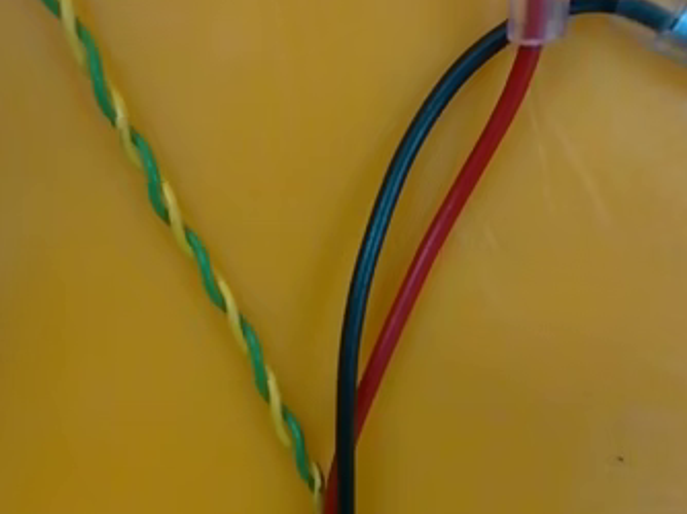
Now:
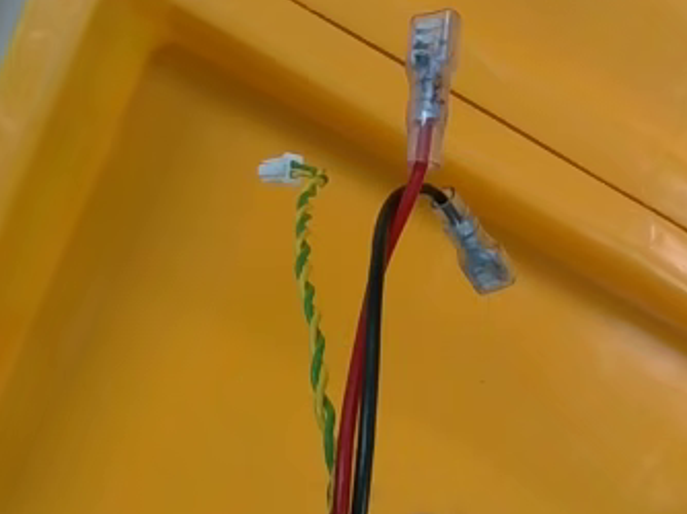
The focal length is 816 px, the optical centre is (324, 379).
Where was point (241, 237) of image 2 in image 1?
out of view
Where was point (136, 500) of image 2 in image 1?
out of view
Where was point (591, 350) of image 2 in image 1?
out of view
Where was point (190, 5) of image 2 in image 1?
out of view
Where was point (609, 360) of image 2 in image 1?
out of view
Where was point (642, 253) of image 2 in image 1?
out of view
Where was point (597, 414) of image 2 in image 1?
out of view
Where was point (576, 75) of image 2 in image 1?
out of view
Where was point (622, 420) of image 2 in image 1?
out of view
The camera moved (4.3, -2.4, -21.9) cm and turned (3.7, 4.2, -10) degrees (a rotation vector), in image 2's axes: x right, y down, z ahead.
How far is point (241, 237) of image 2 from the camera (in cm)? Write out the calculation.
Match in image 1: out of view, so can't triangulate
Depth ≈ 28.4 cm
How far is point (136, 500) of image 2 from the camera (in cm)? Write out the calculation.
Match in image 1: out of view, so can't triangulate
Depth ≈ 30.7 cm
